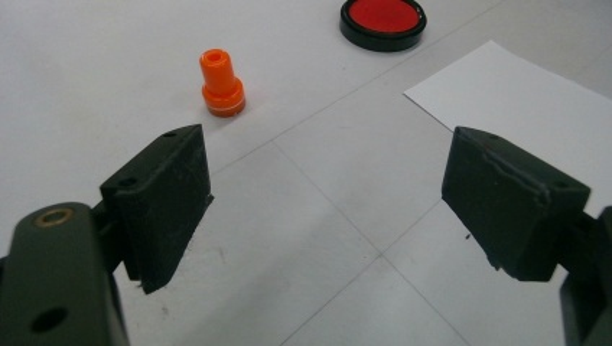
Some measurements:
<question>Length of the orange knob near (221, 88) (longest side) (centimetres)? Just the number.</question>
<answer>4.0</answer>
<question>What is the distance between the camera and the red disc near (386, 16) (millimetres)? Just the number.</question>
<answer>247</answer>
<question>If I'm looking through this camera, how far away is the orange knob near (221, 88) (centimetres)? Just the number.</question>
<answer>18.7</answer>
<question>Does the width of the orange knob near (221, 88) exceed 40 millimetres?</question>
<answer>no</answer>
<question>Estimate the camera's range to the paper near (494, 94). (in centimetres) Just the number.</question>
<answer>21.7</answer>
